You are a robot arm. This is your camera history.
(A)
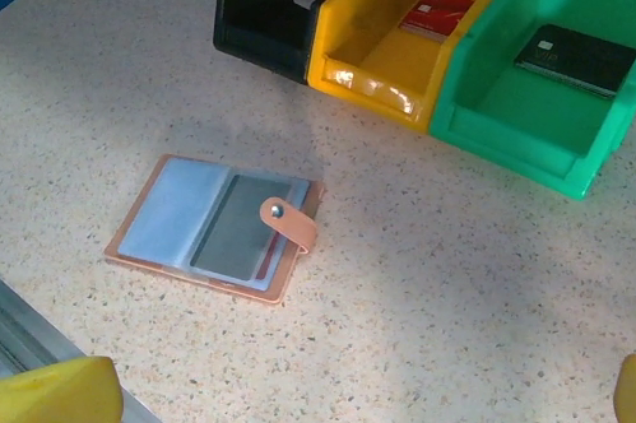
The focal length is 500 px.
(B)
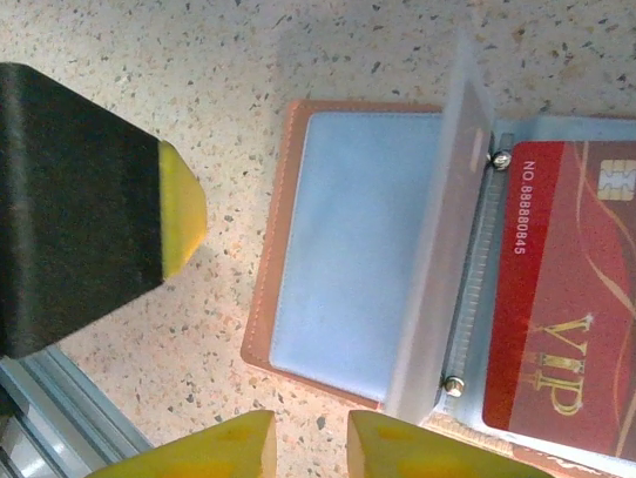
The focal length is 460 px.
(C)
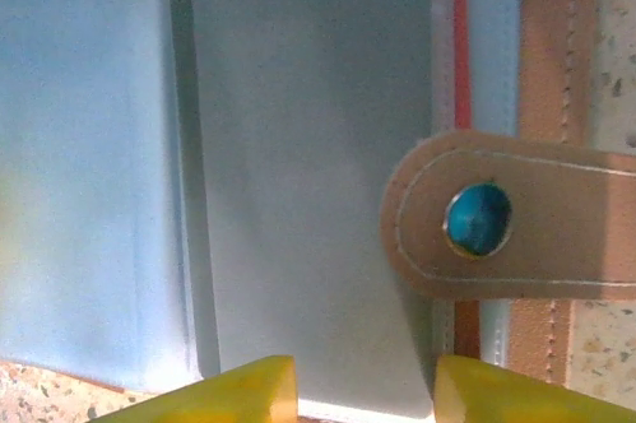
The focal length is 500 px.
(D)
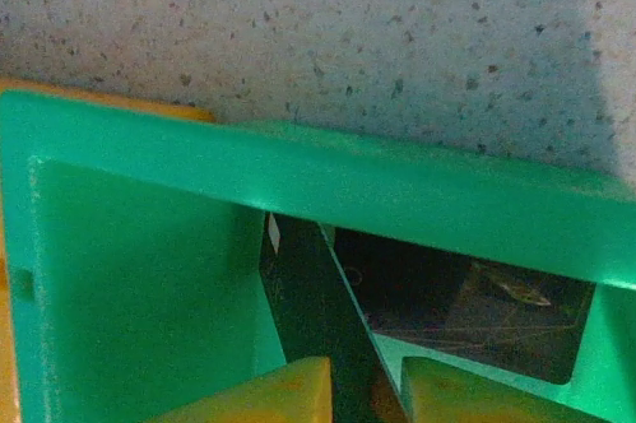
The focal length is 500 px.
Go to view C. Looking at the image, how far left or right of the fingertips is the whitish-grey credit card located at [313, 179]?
1.1 cm left
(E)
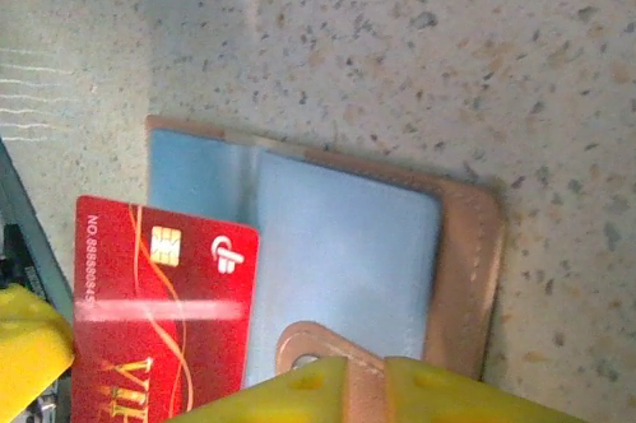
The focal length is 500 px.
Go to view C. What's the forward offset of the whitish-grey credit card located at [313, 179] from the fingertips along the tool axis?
2.2 cm
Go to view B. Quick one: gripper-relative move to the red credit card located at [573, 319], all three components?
7.4 cm right; 0.2 cm up; 4.0 cm forward
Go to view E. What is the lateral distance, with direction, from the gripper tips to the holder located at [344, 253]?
0.5 cm left
